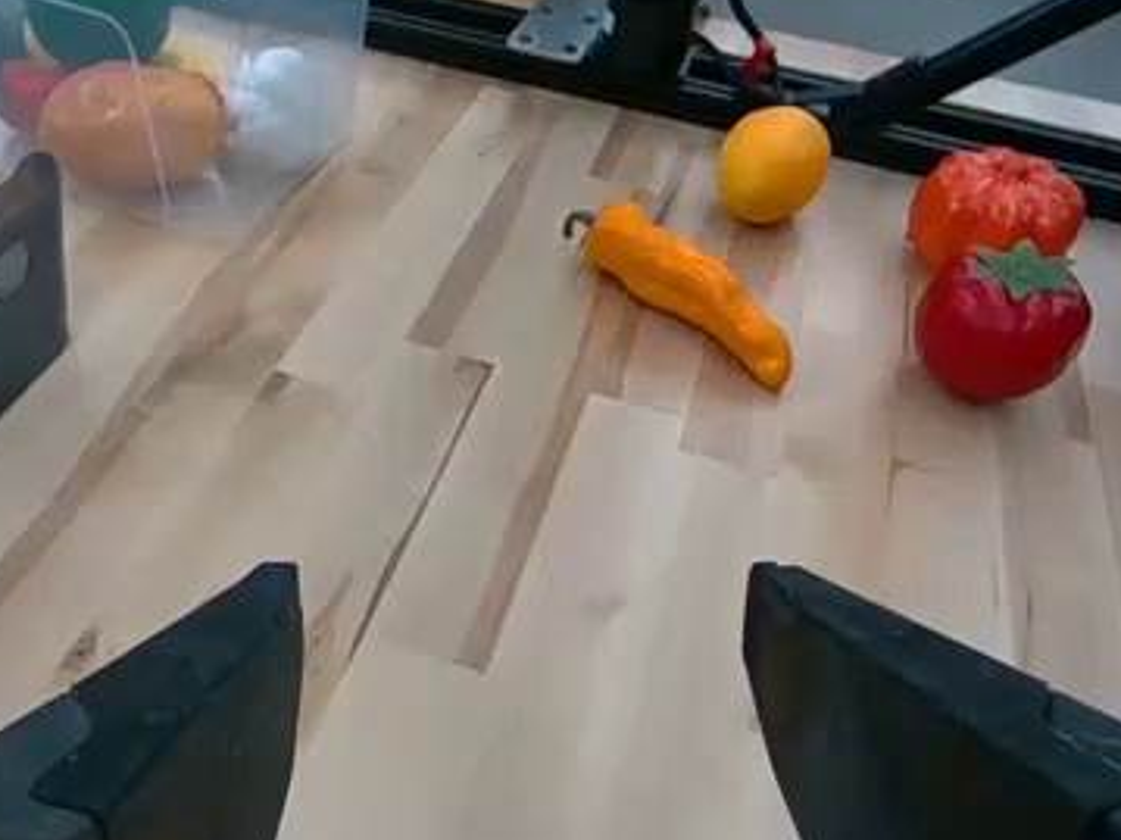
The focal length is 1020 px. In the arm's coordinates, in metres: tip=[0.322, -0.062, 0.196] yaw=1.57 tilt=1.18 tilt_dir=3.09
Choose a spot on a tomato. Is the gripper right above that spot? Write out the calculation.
Tomato: at (1000, 313)
Where the gripper would land: below the image
Error right in the image ≈ 0.247 m
Error up in the image ≈ 0.281 m
Image right, in the arm's axes = (cos(yaw), sin(yaw)) = (cos(1.57), sin(1.57)) = (0.001, 1.000)
Image up, in the arm's axes = (-sin(yaw), cos(yaw)) = (-1.000, 0.001)
Move = error right × image right + error up × image up = 0.247 × (0.001, 1.000) + 0.281 × (-1.000, 0.001) = (-0.281, 0.247) m
Goal = tip + move = (0.322, -0.062) + (-0.281, 0.247) = (0.041, 0.185) m
Length of the move = √((-0.281)² + 0.247²) = 0.374 m
Lined up (within 0.02 m)? 0.374 ≥ 0.02, so no
